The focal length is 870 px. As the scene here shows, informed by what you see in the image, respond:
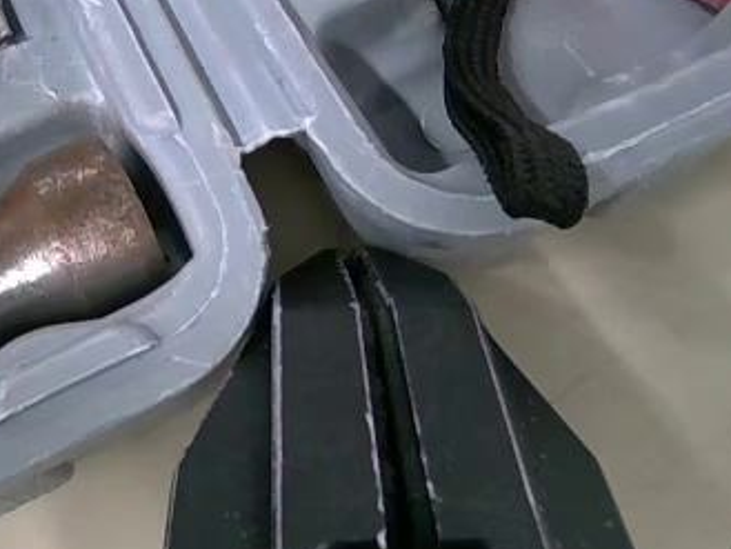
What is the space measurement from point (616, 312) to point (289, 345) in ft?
0.137

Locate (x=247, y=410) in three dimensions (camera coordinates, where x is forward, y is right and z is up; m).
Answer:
(0.073, -0.010, -0.011)

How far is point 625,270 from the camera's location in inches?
4.05

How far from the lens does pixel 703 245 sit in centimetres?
10.4

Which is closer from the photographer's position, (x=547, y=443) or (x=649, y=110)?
(x=547, y=443)

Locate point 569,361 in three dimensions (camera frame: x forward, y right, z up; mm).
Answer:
(100, 22, -10)

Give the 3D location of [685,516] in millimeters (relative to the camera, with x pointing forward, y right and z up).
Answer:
(96, 33, -25)

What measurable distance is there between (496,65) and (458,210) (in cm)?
2.4

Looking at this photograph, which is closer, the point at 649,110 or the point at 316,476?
the point at 316,476

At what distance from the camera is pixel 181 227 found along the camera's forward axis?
8.8cm

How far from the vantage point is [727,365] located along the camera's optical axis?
101 millimetres

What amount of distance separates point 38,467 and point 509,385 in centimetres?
4.2

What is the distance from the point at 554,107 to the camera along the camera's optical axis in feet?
0.334

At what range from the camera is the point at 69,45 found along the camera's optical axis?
9.7 cm

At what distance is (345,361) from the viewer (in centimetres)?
7.7

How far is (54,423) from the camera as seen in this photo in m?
0.076

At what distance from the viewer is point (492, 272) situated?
0.332 feet

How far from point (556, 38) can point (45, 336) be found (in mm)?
68

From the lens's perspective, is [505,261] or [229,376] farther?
[505,261]

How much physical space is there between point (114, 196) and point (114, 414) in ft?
0.072

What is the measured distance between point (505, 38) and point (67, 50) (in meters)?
0.052
